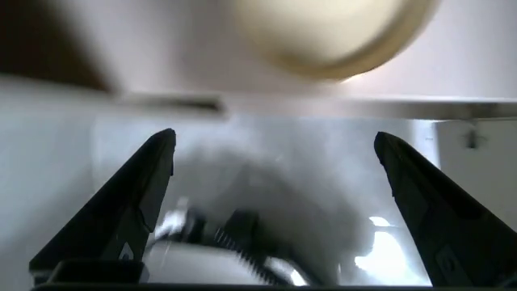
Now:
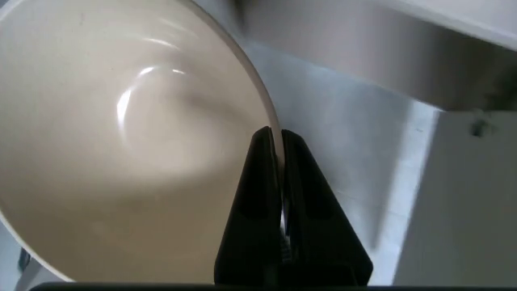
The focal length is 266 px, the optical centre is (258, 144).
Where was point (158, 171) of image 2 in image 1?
out of view
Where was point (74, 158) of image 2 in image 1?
out of view
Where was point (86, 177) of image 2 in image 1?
out of view
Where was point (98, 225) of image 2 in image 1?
out of view
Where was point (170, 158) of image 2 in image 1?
out of view
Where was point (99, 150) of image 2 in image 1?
out of view
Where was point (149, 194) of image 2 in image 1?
out of view
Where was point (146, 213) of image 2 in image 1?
out of view
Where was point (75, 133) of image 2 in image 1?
out of view
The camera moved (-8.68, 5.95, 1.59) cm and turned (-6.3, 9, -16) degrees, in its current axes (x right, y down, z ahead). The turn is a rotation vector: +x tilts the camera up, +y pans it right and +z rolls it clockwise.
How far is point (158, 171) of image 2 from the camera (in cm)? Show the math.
Same point in image 1: out of view, so can't triangulate
Depth ~ 18.6 cm
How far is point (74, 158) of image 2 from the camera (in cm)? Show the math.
Same point in image 1: out of view, so can't triangulate
Depth ~ 17.4 cm
